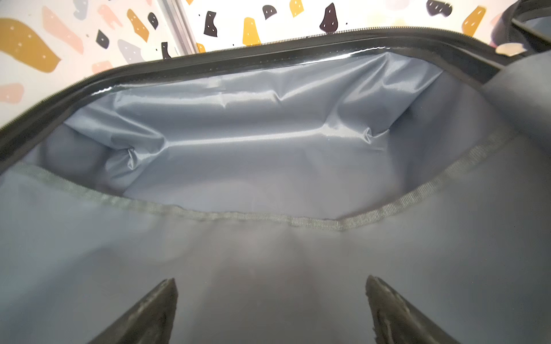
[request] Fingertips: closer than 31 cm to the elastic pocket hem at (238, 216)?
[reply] yes
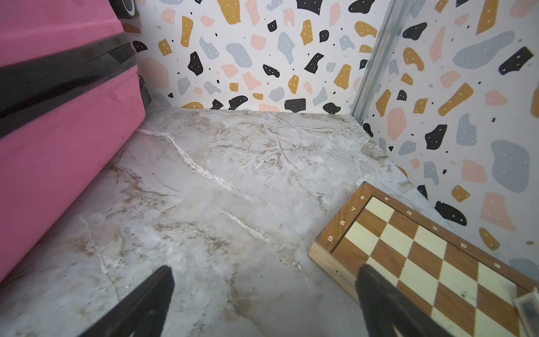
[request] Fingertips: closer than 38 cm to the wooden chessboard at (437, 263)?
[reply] yes
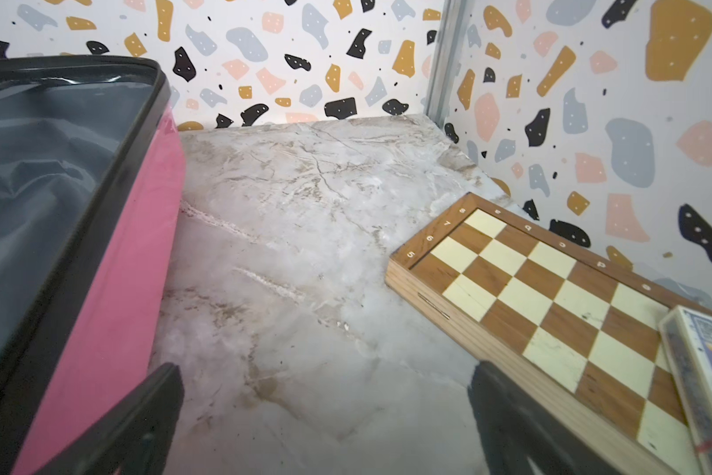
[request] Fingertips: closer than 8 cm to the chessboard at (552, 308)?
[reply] no
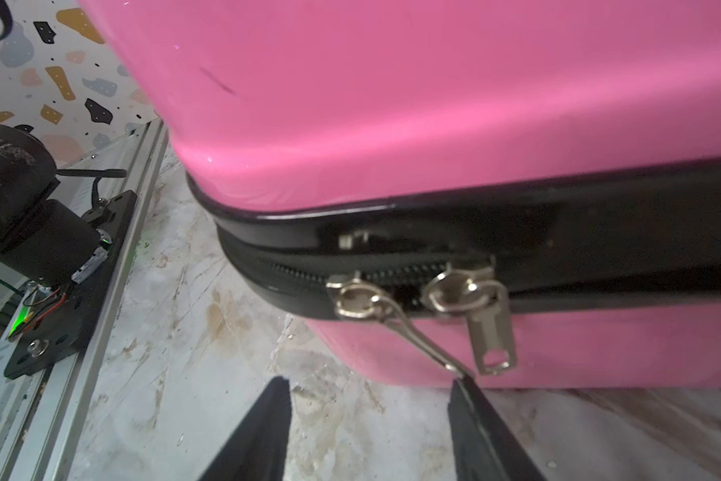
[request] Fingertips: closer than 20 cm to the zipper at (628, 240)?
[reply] yes
